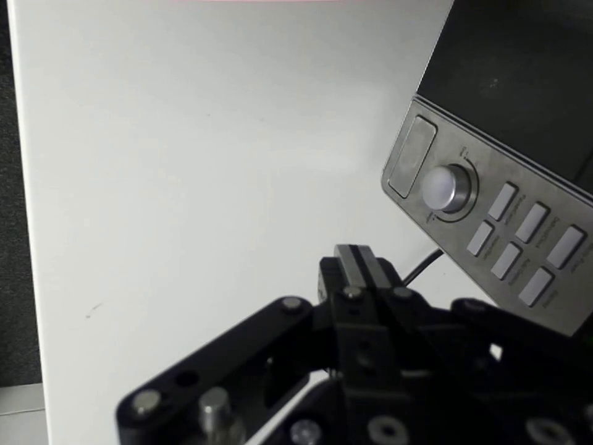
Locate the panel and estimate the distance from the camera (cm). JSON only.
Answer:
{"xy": [589, 290], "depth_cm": 21.5}

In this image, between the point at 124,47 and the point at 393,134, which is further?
the point at 393,134

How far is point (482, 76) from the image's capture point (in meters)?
0.271

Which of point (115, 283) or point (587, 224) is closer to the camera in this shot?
point (587, 224)

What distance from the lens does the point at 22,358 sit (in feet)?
5.094

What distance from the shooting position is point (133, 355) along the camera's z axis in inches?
15.73

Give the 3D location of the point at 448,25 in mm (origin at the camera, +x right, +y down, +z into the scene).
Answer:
(104, -135, 296)

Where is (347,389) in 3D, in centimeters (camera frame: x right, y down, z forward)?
(1.0, 3.2, 8.2)

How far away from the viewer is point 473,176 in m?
0.276

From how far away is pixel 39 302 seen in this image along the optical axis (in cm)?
32.8

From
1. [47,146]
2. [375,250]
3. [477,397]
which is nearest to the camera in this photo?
[477,397]

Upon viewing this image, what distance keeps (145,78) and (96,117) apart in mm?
41

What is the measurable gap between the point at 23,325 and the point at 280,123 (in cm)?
157.2

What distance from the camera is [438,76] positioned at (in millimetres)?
304

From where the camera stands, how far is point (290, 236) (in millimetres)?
383

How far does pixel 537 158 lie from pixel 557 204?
0.091ft

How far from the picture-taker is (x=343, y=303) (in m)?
0.119

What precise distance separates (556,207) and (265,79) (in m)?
0.191
